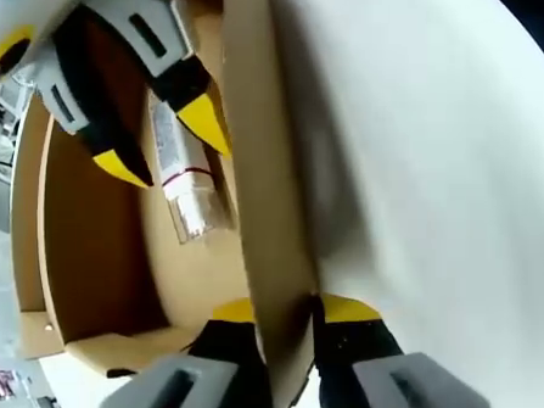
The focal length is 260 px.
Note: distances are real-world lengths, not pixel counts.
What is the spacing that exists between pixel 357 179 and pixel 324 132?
36 millimetres

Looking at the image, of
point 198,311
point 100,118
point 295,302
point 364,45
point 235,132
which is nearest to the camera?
point 235,132

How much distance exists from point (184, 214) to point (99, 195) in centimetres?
8.6

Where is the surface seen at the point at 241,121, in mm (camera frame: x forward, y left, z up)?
(79, 10, 26)

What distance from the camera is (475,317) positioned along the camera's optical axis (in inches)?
4.20

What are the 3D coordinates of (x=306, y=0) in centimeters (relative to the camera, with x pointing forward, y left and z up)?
(16.4, -2.6, 16.8)

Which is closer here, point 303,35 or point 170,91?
point 170,91

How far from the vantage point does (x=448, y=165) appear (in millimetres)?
121

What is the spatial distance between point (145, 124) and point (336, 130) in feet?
0.564

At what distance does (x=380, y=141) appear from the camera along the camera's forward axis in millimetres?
138

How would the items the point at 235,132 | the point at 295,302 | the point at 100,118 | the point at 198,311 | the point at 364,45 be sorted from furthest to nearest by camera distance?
the point at 198,311, the point at 364,45, the point at 100,118, the point at 295,302, the point at 235,132

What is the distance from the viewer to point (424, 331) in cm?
11.9

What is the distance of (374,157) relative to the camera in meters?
0.139

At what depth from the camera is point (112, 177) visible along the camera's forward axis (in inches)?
7.31

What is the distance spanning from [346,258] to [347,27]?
160mm

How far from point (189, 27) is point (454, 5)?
19.7 centimetres

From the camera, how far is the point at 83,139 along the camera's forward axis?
0.413ft

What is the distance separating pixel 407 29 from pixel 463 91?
0.200 ft

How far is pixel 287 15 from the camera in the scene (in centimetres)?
16.9

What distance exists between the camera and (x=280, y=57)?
165 millimetres

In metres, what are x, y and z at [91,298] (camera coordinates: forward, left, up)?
(0.146, 0.132, -0.072)
